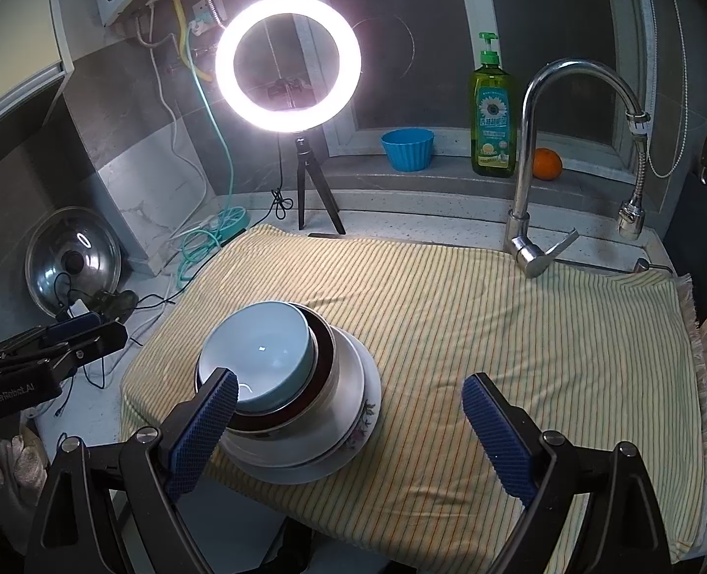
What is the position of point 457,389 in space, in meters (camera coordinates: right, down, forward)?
(0.116, 0.114, 0.310)

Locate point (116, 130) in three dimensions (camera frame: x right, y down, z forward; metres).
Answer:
(-0.559, -0.375, 0.480)

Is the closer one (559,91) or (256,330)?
(256,330)

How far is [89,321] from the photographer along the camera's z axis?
18.2cm

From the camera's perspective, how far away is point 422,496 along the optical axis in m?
0.235

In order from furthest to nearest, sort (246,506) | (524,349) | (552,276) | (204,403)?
(246,506) > (552,276) > (524,349) > (204,403)

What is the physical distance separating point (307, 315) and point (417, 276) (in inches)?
8.21

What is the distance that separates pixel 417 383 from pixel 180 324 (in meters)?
0.409

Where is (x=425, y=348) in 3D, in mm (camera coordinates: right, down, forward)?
(86, 74, 354)

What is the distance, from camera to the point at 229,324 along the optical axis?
0.281 metres

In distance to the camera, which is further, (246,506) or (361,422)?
(246,506)

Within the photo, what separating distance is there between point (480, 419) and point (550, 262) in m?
0.368

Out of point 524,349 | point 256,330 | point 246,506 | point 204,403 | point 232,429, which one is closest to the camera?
point 204,403

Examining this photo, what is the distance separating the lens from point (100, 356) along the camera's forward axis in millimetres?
134

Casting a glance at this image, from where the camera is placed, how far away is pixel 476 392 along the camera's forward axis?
102mm

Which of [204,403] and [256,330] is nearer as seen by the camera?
[204,403]

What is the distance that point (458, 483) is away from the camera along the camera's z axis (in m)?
0.236

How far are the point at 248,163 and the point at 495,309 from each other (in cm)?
65.9

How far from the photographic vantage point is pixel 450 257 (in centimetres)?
45.8

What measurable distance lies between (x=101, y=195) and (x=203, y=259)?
33.1 centimetres

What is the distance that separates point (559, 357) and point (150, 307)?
76.6cm

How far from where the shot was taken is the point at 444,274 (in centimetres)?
43.3

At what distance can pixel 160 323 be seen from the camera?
483mm
